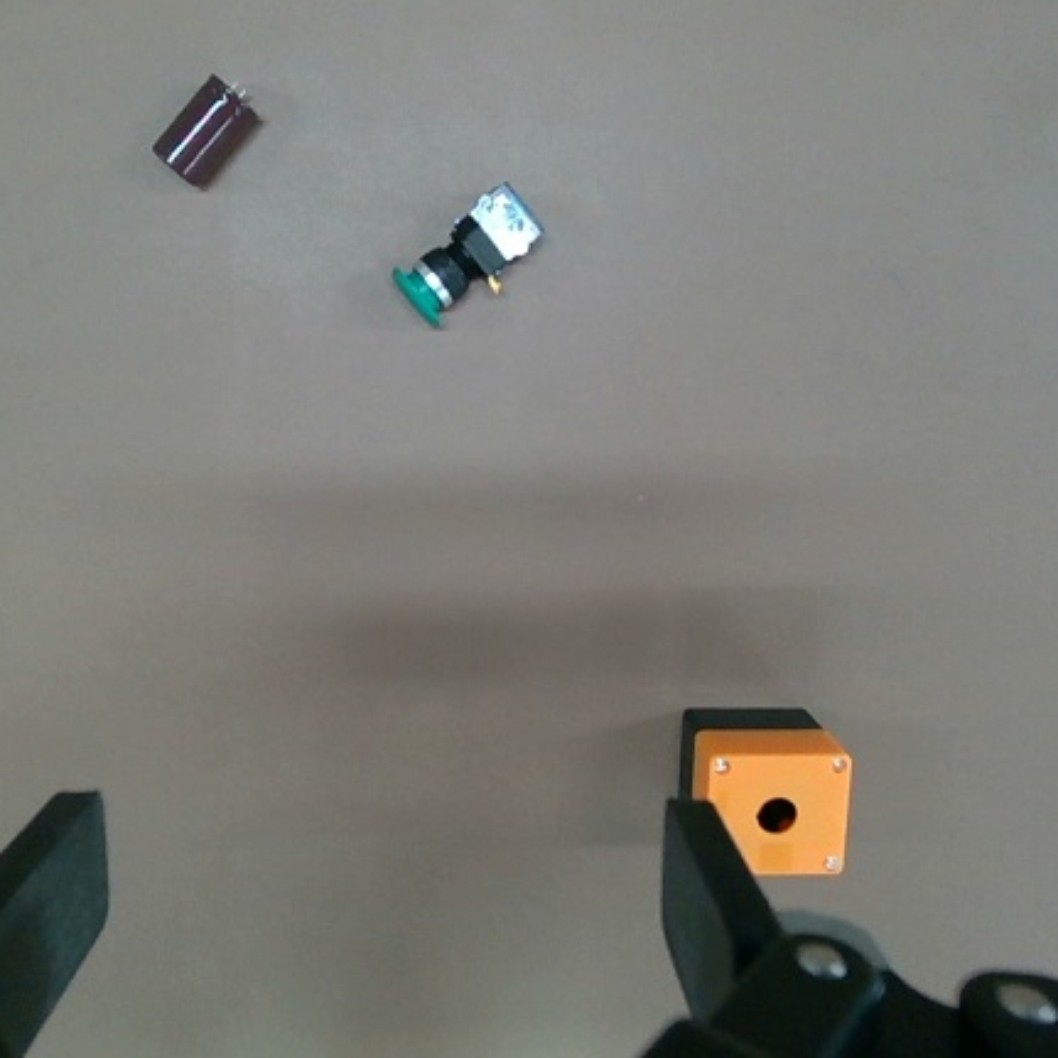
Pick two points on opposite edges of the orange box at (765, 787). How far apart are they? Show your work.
Physical size ≈ 8.8 cm
Opposite edges: (765, 710), (765, 872)
Size in the image = 872 − 710 = 162 px
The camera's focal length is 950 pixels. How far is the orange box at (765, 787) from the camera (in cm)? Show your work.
Distance = focal length × physical size ÷ size in the image = 950 × 8.8 ÷ 162 = 51.6 cm
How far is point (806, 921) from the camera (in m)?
0.591
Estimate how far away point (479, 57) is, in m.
0.505
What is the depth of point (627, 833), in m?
0.581
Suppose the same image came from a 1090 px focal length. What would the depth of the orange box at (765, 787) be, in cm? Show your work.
Distance = focal length × physical size ÷ size in the image = 1090 × 8.8 ÷ 162 = 59.2 cm
